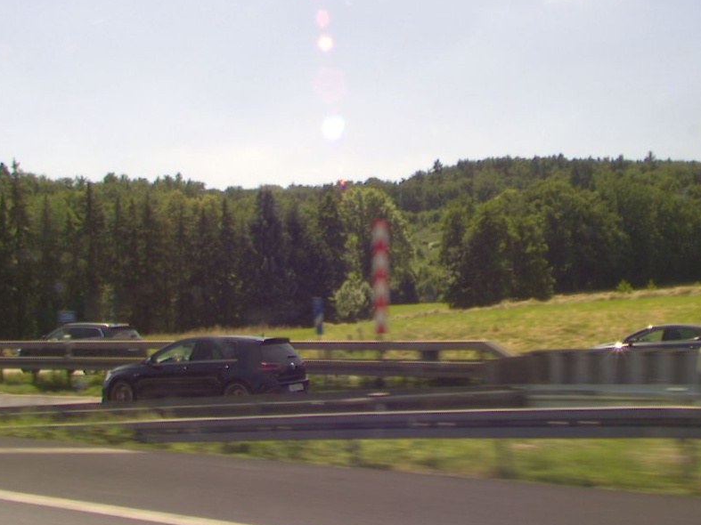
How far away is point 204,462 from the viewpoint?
33.8ft

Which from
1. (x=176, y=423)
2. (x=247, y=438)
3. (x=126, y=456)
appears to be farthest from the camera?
(x=176, y=423)

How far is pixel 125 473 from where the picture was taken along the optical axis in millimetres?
9455

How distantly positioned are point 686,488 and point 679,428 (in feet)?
1.86

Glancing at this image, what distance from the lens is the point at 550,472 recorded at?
30.1 ft

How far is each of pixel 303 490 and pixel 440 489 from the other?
4.33ft

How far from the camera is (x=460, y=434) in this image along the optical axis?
32.0 ft

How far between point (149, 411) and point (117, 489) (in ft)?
19.8

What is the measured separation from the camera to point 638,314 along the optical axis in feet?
116

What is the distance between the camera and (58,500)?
7826 millimetres

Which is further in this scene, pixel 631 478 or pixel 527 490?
pixel 631 478

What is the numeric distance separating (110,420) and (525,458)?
628 centimetres

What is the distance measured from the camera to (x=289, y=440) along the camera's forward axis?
11560 millimetres

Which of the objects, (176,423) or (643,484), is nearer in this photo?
(643,484)

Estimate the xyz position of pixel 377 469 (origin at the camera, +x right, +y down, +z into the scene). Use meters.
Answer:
(0.31, 2.33, 10.11)

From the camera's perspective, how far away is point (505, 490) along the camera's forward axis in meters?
8.37

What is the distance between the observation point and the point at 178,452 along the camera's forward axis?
1124 centimetres

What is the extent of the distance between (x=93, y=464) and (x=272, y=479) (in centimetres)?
247

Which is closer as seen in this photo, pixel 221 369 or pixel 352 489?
pixel 352 489

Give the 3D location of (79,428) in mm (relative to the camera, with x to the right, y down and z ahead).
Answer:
(-4121, 2422, 13155)

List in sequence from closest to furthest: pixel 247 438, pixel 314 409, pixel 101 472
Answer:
pixel 101 472, pixel 247 438, pixel 314 409

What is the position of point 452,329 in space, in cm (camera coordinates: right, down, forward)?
(437, 279, 3765)

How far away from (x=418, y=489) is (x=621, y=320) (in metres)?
28.7
